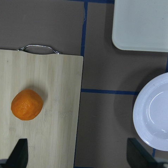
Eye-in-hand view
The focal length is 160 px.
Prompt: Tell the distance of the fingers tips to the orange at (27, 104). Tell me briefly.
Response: That's about 24.1 centimetres.

